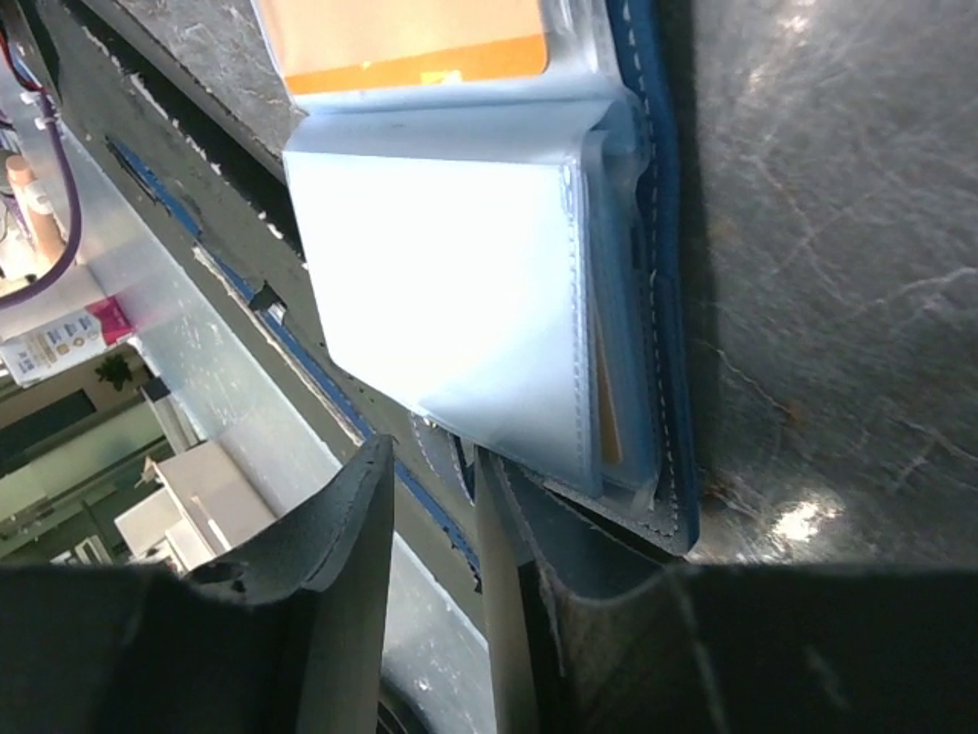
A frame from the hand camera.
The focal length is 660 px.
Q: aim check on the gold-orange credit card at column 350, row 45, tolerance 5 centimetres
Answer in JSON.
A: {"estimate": false}
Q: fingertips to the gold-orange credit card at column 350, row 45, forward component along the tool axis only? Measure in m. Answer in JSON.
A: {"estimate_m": 0.034}
